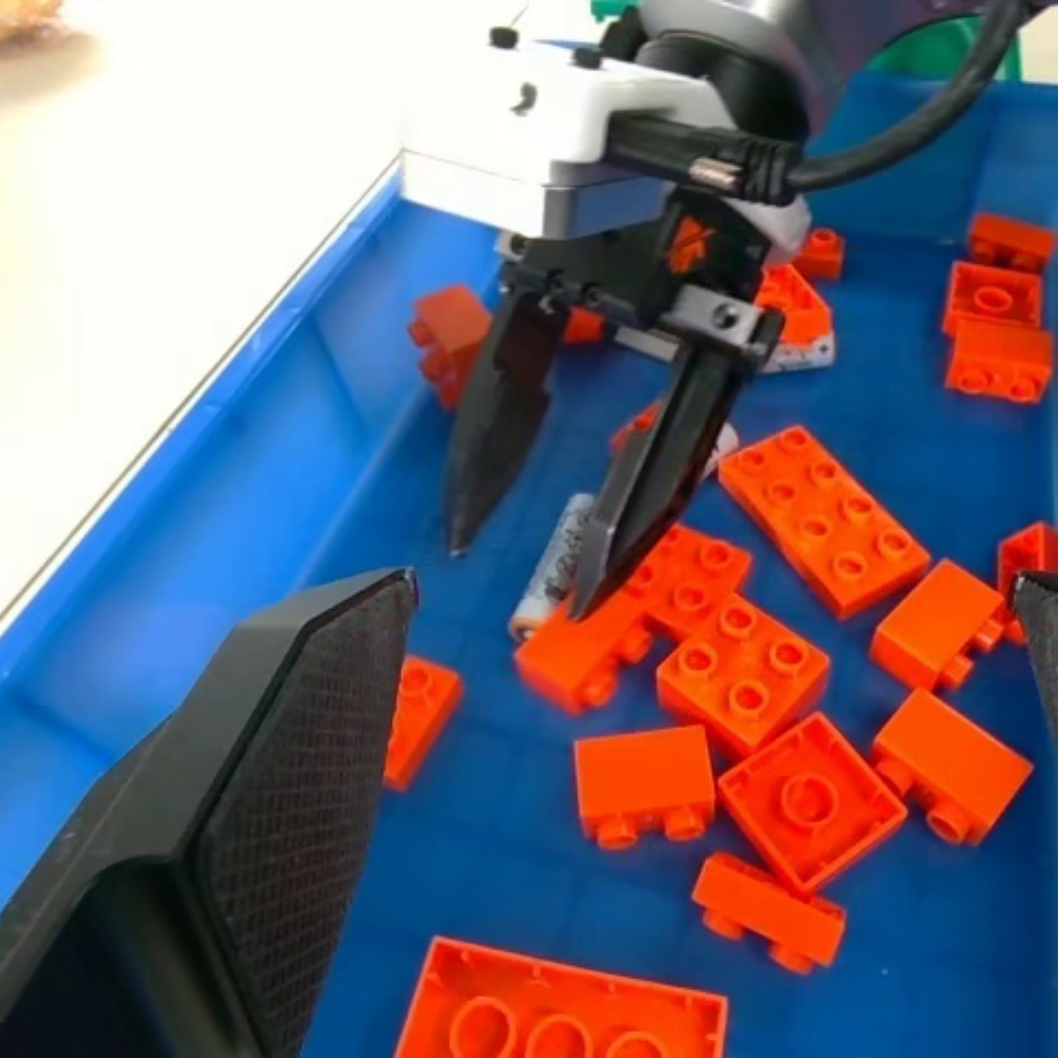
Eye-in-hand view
What would you say the width of the orange brick at [642, 781] is?
2.1 cm
Give me the longest visible dimension of the orange brick at [642, 781].
2.9 cm
Between the orange brick at [642, 781] and the battery at [554, 578], which is further from where the shot was taken?
the battery
Report the point-to-point distance between the orange brick at [642, 781] and the battery at [554, 578].
6.2 cm
